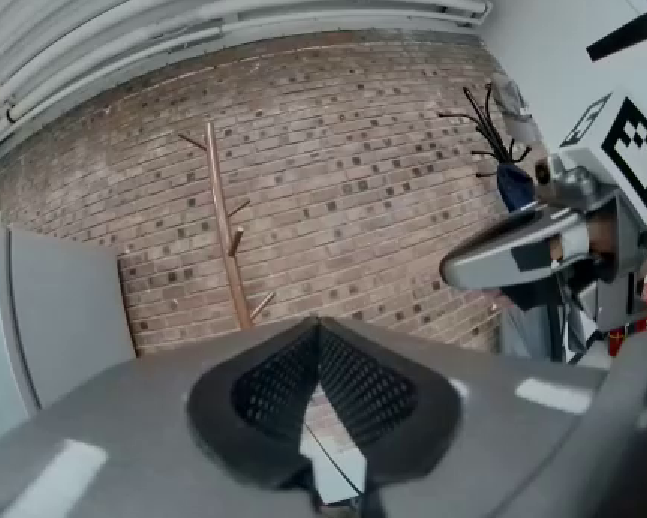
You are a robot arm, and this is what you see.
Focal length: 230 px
- So how far away from us is point (202, 163) in this picture?
- 0.855m
- So how far away from us is point (217, 295) in this picture?
- 0.862m
- So how far away from us is point (232, 41) in this picture?
- 0.862m
- So how far away from us is point (277, 274) in this picture?
- 0.887m
- So how far away from us is point (503, 136) in this picture?
- 0.998m
- So how far away from us is point (259, 129) in this picture?
- 0.882m
- If you measured straight from point (202, 163) to point (232, 41) with a ruler, what would you get?
- 0.825m
